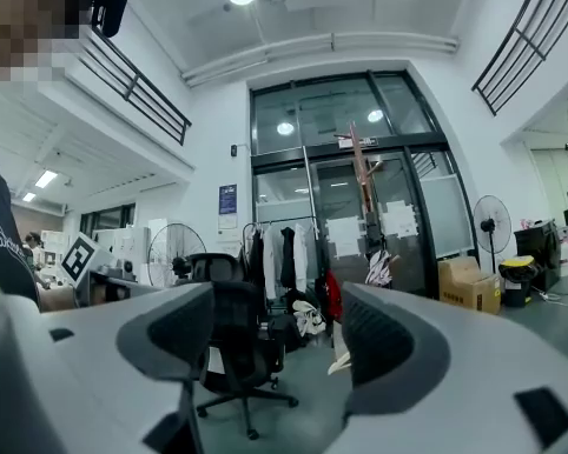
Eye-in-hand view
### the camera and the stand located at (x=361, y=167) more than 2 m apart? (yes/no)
No

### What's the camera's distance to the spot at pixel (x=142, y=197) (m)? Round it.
2.8 m

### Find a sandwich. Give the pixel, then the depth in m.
No sandwich visible

